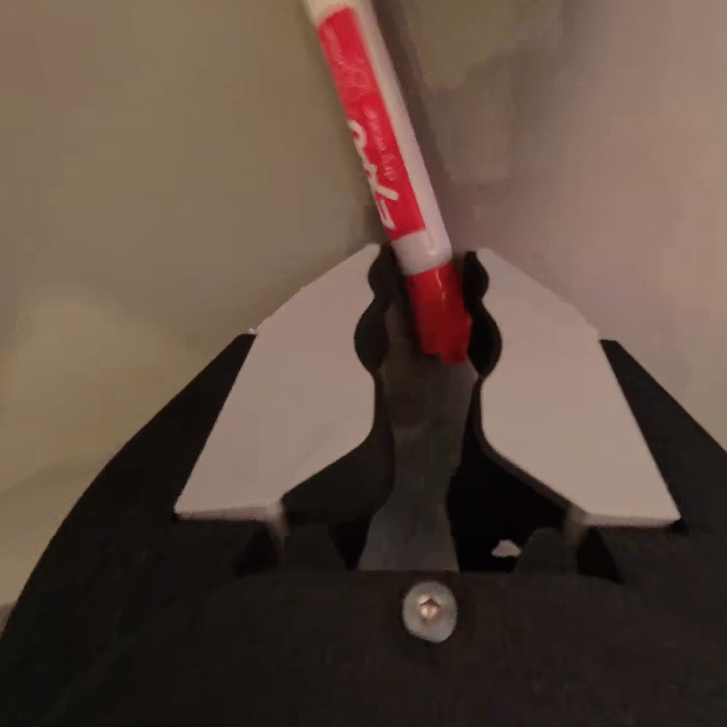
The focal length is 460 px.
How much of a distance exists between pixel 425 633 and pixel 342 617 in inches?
0.41

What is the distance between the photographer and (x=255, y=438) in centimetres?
7.7

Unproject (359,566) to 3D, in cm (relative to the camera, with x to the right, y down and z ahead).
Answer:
(0.1, 6.1, 15.8)

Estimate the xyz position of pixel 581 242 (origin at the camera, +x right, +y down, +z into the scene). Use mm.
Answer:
(71, -39, 136)

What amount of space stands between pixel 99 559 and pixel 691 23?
0.199 m

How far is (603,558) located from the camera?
0.206 ft

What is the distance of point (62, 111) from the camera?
14.3 cm

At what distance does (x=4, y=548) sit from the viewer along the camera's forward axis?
0.544ft

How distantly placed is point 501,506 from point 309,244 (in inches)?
3.90

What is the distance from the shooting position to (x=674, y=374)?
0.140 m

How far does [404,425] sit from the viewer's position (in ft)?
0.493

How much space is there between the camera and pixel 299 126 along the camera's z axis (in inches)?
5.44

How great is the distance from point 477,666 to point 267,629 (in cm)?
2.2

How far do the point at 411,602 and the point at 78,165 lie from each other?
155 mm

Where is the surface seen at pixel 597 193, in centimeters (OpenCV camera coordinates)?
(7.6, -5.5, 13.3)

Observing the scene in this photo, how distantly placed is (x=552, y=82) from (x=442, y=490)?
0.135 metres

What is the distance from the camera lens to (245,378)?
0.286ft

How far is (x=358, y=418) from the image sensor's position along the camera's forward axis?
7.8 centimetres
